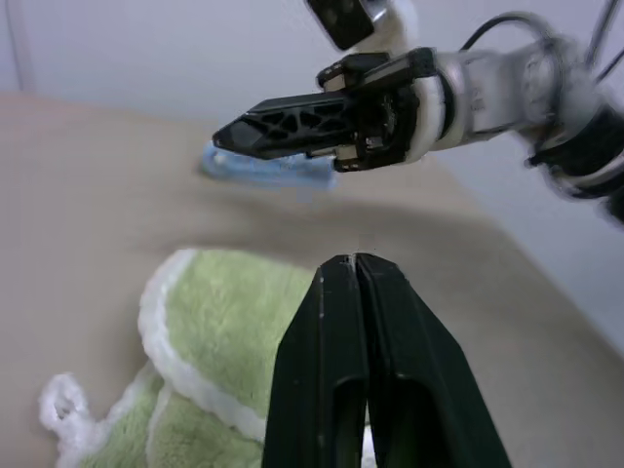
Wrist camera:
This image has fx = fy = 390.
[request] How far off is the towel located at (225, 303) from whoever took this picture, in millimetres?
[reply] Somewhere near 187 mm.
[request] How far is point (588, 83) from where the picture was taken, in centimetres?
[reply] 22.9 cm from the camera.
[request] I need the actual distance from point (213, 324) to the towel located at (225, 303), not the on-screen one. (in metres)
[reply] It comes to 0.014 m.
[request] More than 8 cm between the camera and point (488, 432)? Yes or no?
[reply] no
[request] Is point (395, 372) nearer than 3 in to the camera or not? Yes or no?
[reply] yes
